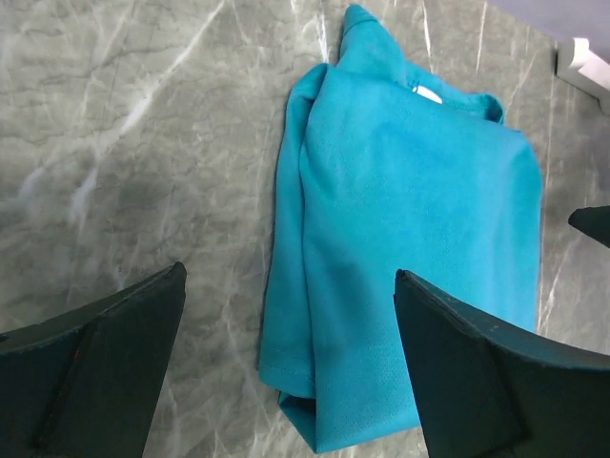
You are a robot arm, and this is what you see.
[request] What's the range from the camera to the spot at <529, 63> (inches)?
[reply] 14.0
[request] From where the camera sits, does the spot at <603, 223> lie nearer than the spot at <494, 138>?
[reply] nope
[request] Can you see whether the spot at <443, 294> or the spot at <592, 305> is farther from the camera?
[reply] spot at <592, 305>
